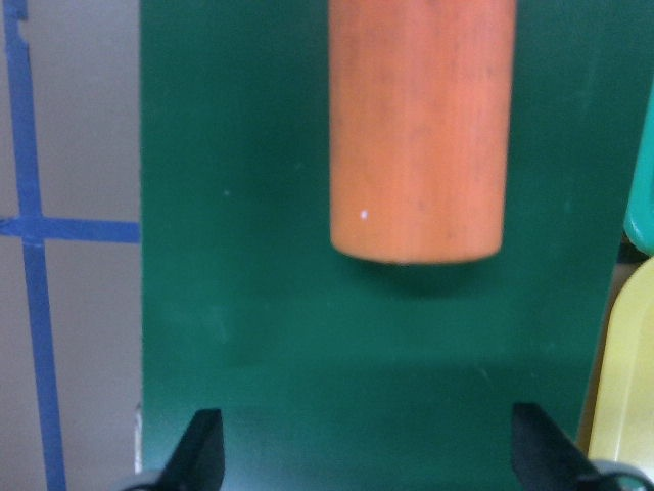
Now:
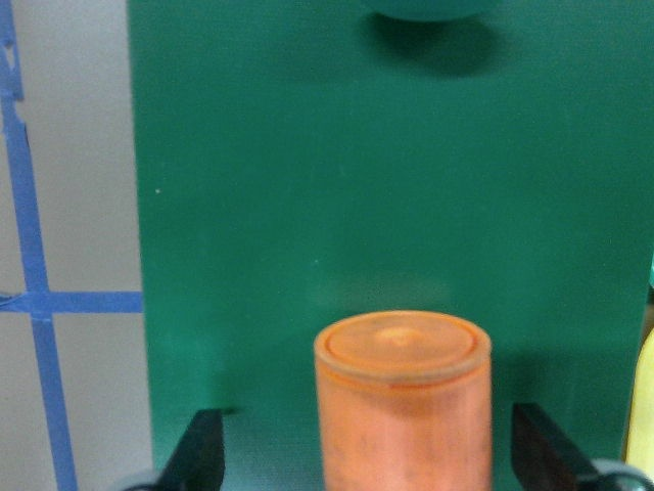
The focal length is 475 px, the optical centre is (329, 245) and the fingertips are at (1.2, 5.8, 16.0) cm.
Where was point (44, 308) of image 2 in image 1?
[36, 233]
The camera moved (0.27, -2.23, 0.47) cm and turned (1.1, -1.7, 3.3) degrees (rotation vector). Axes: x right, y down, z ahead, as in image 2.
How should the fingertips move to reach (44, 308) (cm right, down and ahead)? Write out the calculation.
Same point in image 1: (36, 233)
Lens distortion: small
Without the rotation = (36, 233) rotated by (-1.1, 1.7, -3.3) degrees = (55, 258)
Parallax in y = 258 - 308 = -50 px
Pixels from centre = 258 - 245 = 13 px
Depth = (focal length * move down - pixels from centre * move ahead) / parallax = (475 * (-2.23) - 13 * 0.47) / (-50) = (-1059.25 - 6.11) / (-50) = -1065.36 / (-50) = 21.3 cm
Right of the camera = (x - centre x) * depth / focal length = (44 - 329) * 21.3 / 475 = -12.8 cm
Down from the camera = (y - centre y) * depth / focal length = (308 - 245) * 21.3 / 475 = 2.8 cm
From the fingertips = (right, down, depth) - fingertips = (-12.8, 2.8, 21.3) - (1.2, 5.8, 16.0) = (-14.0, -3.0, 5.3) cm
Is that point where the fingertips would close? no
